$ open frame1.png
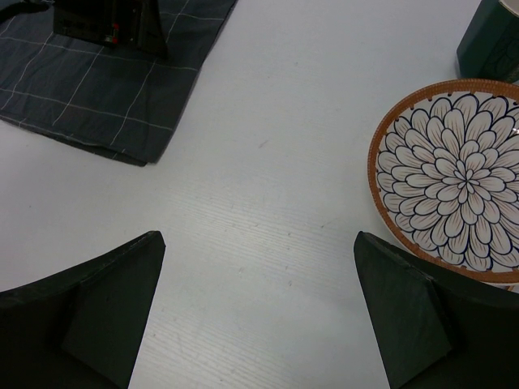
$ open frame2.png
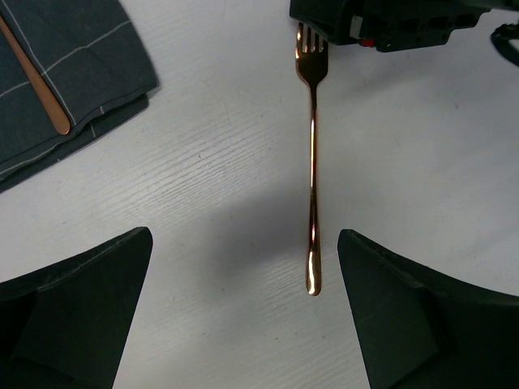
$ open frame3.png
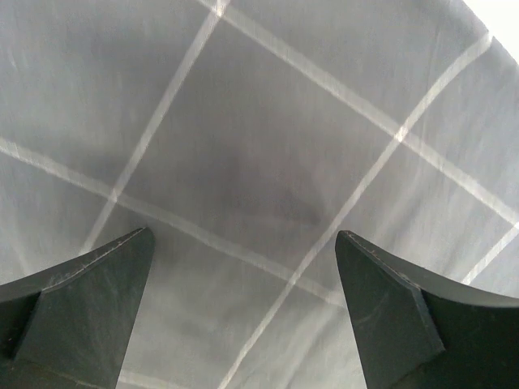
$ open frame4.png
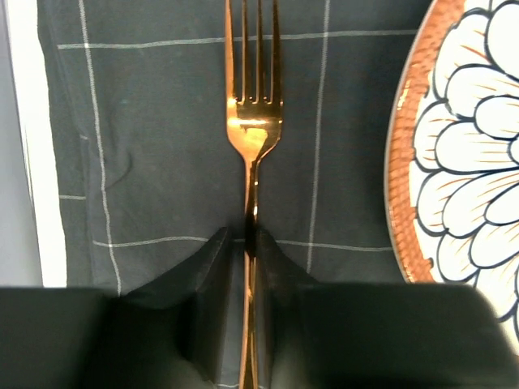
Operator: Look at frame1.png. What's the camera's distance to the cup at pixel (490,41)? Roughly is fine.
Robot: The depth is 292 mm.
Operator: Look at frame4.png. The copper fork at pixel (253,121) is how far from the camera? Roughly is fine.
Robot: 127 mm, roughly.
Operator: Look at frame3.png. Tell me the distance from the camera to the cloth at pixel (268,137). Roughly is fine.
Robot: Around 137 mm.
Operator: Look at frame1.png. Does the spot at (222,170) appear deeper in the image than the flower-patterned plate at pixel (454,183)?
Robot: yes
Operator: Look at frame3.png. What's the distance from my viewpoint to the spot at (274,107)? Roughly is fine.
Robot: 134 mm, roughly.
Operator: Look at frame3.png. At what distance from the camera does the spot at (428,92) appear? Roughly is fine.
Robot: Depth: 140 mm.
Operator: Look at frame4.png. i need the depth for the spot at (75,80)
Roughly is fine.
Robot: Depth: 137 mm.
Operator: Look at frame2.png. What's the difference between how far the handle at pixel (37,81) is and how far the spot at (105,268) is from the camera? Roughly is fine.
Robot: The handle at pixel (37,81) is 110 mm farther back.
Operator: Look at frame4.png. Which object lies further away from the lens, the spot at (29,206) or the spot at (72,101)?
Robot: Farther: the spot at (29,206)
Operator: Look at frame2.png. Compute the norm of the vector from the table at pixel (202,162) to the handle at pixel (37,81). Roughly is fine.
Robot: 125 mm
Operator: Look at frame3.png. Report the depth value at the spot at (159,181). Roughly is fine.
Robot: I'd say 138 mm.
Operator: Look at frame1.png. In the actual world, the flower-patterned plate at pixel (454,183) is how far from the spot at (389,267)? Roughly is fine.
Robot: Around 267 mm.
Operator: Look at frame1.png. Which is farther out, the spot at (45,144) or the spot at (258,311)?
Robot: The spot at (45,144) is farther.
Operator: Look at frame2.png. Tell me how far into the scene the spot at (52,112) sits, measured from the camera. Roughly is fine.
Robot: Its depth is about 215 mm.
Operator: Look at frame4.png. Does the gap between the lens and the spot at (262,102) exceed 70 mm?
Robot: yes
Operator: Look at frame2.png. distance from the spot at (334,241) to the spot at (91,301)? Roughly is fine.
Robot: Around 175 mm.
